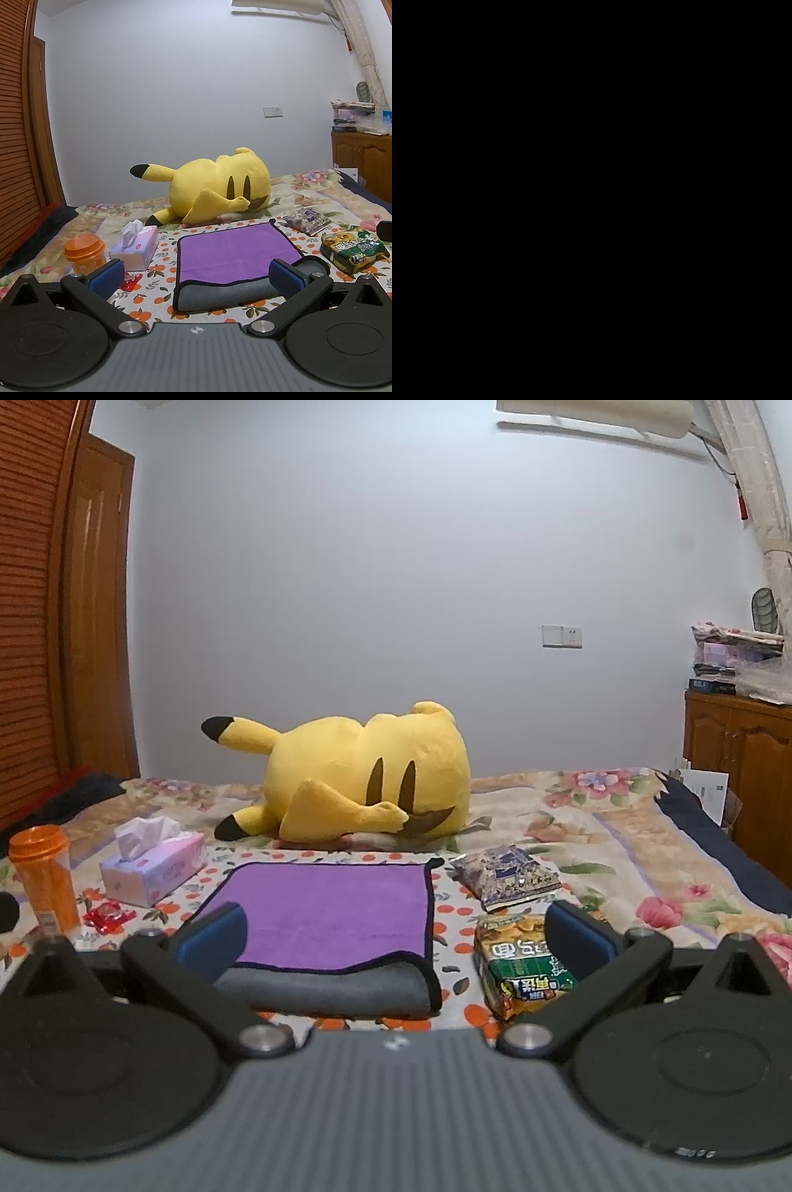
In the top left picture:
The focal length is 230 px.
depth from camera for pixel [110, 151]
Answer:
about 179.0 cm
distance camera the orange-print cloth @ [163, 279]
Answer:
about 46.3 cm
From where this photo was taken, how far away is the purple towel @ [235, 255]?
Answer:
about 51.7 cm
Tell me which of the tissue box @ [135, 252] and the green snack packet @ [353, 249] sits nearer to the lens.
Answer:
the green snack packet
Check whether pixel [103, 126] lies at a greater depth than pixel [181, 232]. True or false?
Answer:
true
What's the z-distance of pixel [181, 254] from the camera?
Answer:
about 55.5 cm
